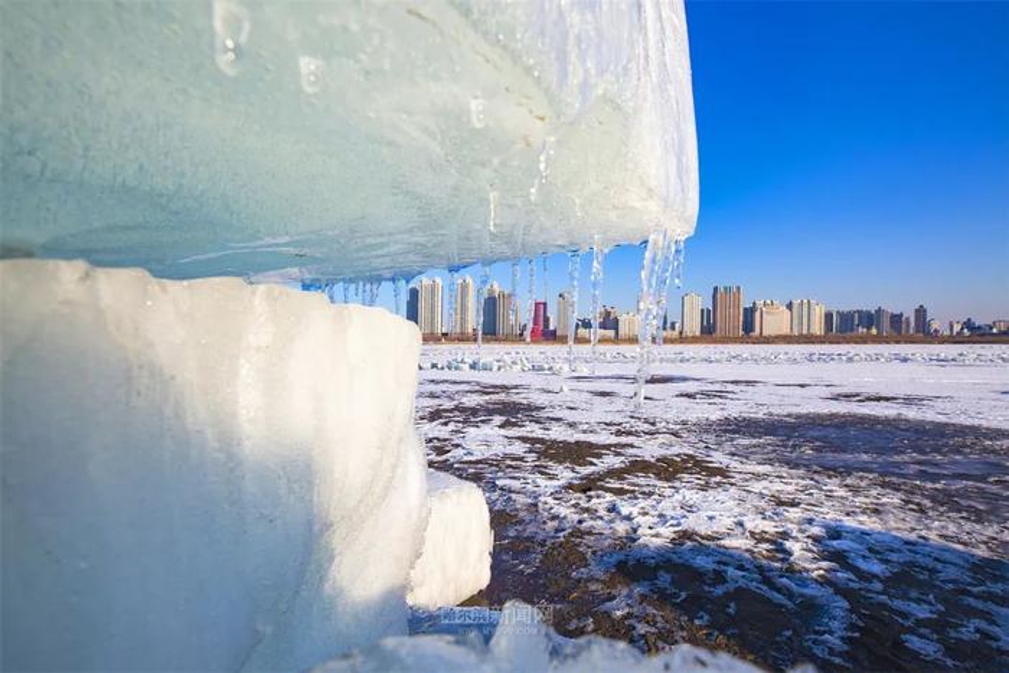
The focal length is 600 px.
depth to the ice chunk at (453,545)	1.31 m
